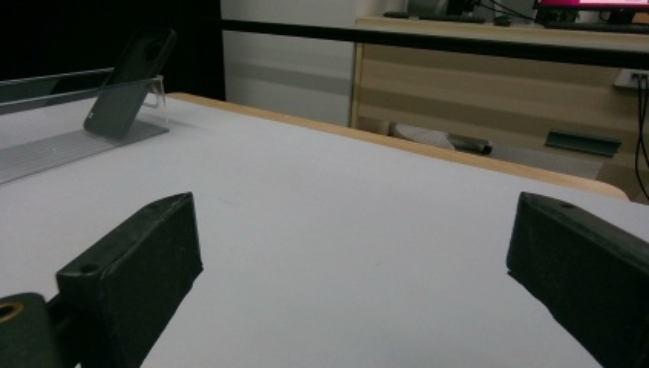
The tray at (46,151) — depth? [centimeters]
Approximately 34.4 cm.

Compare the depth of pixel (170,78) and the phone case at (126,85). Which is farther?
The more distant is pixel (170,78).

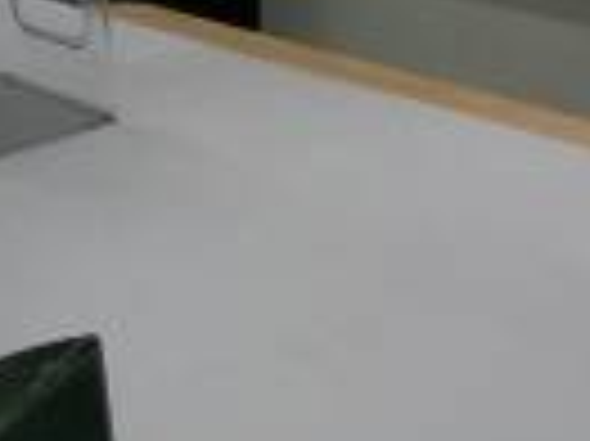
Pixel (421,137) — depth? [centimeters]
Approximately 46.2 cm.

Compare the depth of pixel (173,168) and pixel (51,330). Which is farther?
The more distant is pixel (173,168).

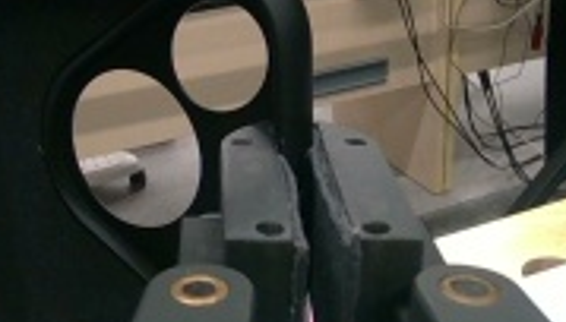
The case at (11,156) — depth? [centimeters]
Approximately 15.1 cm.

Compare the depth of pixel (463,7) and pixel (437,295). Which is farther?
The more distant is pixel (463,7).

